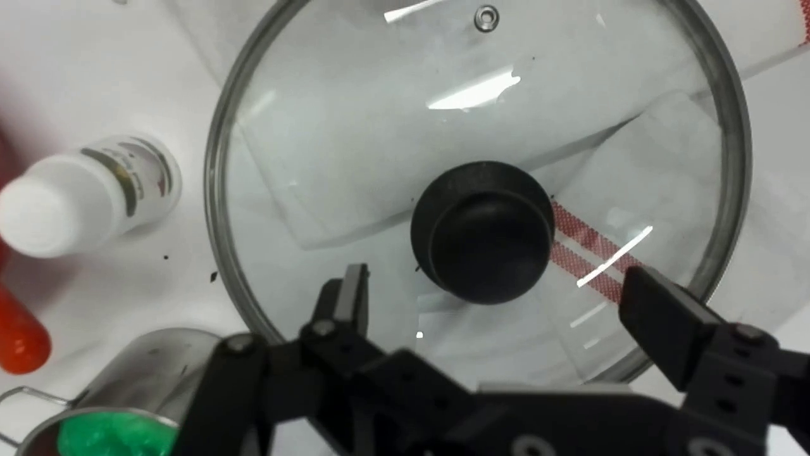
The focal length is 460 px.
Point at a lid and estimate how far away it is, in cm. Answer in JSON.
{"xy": [486, 235], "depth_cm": 16.9}
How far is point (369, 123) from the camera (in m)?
0.217
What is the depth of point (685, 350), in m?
0.127
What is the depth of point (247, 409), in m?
0.088
